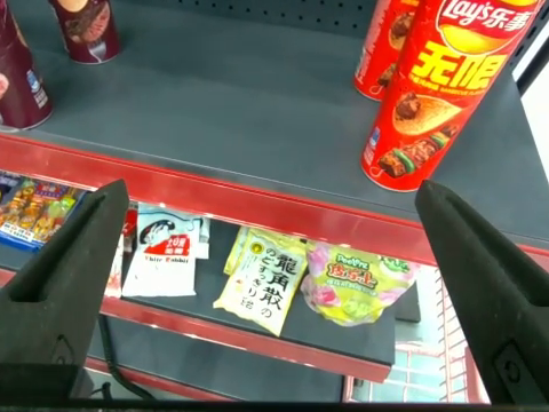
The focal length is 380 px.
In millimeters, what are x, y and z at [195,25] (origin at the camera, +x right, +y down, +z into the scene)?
(-113, -255, 517)

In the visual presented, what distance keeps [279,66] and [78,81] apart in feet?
0.793

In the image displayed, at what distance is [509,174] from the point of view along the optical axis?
383 mm

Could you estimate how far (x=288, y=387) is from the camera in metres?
1.012

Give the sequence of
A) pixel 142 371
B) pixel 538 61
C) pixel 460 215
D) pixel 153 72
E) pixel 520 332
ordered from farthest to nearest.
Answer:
1. pixel 142 371
2. pixel 538 61
3. pixel 153 72
4. pixel 460 215
5. pixel 520 332

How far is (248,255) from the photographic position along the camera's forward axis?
2.425 feet

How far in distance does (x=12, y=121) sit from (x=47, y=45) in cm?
17.6

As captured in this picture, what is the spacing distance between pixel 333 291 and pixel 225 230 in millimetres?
266

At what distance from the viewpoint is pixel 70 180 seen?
1.196 feet

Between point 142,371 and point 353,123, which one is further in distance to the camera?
point 142,371

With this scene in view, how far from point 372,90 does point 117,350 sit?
0.965 meters

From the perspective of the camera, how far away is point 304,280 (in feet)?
2.341

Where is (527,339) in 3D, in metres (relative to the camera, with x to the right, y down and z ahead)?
(0.050, 0.027, 0.079)

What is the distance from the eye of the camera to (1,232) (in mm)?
709

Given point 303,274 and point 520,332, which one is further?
point 303,274

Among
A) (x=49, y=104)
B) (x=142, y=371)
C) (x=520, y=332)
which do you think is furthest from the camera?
(x=142, y=371)

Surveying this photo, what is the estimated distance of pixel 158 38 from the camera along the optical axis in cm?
48.7

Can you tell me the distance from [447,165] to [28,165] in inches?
16.68

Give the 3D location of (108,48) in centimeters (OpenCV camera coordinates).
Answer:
(-20.3, -19.2, 43.6)

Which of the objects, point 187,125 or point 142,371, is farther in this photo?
point 142,371

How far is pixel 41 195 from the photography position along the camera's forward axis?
2.507 ft

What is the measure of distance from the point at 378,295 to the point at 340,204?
344 mm

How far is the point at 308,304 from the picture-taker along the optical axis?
28.50 inches
